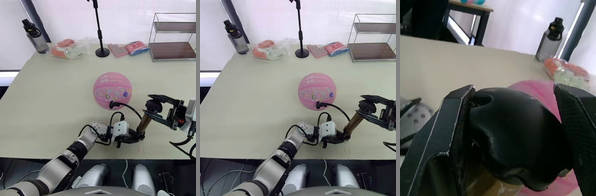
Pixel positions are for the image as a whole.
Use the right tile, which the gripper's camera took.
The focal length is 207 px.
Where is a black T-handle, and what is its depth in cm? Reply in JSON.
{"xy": [510, 135], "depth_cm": 7.0}
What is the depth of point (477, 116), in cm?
7.6
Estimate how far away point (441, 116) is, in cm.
6.9
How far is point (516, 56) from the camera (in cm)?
90.8
